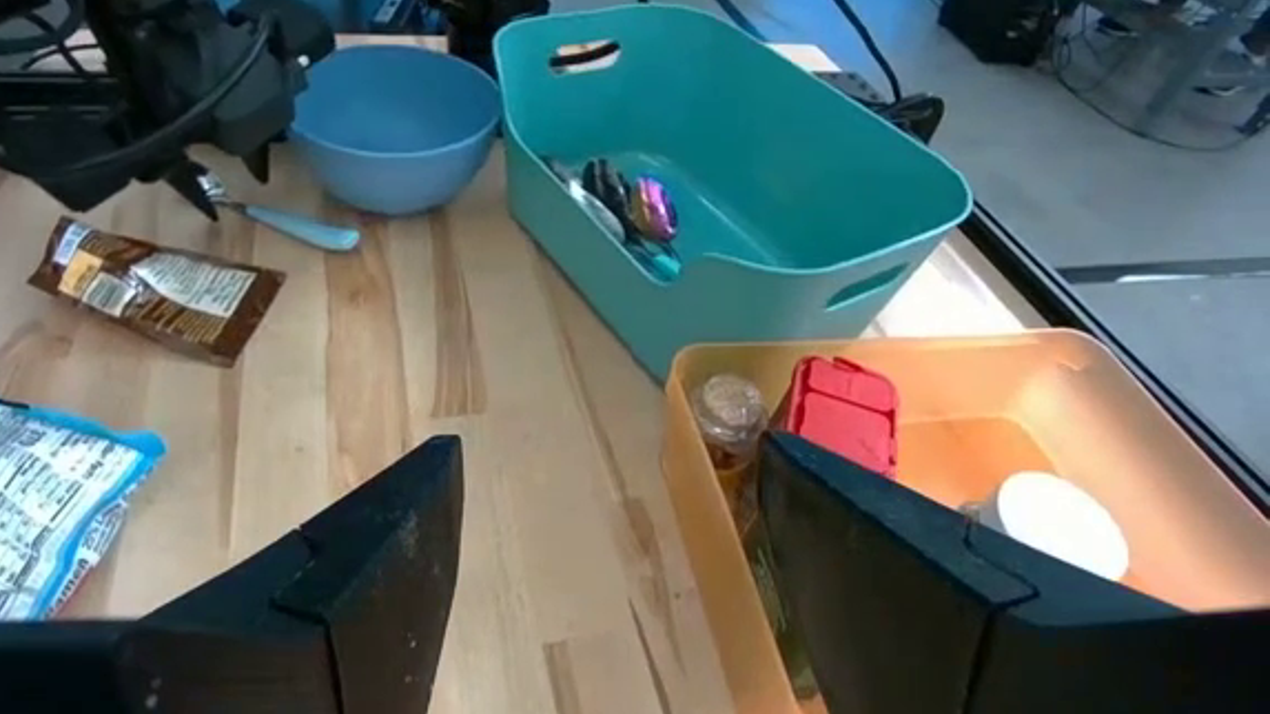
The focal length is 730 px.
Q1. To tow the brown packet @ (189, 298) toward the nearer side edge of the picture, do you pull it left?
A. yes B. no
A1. A

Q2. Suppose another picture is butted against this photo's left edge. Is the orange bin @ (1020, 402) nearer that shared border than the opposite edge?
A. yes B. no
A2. B

